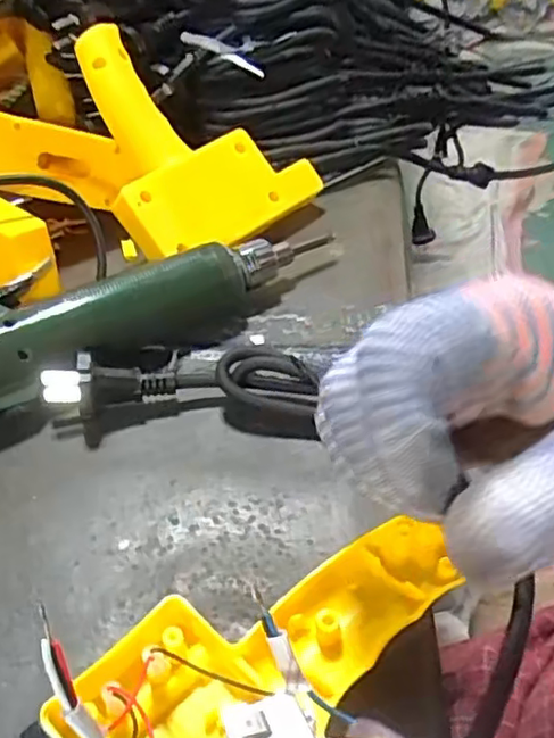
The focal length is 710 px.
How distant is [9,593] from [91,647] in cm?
4.5

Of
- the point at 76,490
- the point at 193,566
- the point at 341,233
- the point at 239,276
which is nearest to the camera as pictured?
the point at 193,566

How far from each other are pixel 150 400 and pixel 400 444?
0.195 meters

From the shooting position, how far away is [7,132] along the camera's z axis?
0.403 m

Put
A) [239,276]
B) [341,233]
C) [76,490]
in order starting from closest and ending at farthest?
[76,490] → [239,276] → [341,233]

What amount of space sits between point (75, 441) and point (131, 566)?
0.078 metres

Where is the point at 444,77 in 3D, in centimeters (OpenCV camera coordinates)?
(12.4, -21.8, 56.2)

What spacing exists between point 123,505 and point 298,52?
37.3 centimetres

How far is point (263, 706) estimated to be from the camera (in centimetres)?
19.2

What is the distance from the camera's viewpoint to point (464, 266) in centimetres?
173.5

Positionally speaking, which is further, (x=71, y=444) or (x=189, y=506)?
(x=71, y=444)

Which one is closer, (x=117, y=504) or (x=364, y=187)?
(x=117, y=504)

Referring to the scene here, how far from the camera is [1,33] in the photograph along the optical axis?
0.535 meters

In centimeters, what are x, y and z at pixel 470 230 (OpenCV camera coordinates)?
(45.2, -32.4, 174.9)

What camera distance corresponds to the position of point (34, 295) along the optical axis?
1.252 feet

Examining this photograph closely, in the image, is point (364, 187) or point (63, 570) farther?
point (364, 187)

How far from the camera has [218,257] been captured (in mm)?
385

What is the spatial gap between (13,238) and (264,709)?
0.882 ft

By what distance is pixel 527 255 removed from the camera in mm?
1780

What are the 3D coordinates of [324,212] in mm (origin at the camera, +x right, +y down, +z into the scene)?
(30, -102, 478)

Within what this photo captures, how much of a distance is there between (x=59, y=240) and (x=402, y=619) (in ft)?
1.111

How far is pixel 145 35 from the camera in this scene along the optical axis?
0.493 m

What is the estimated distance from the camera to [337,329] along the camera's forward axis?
1.284 feet
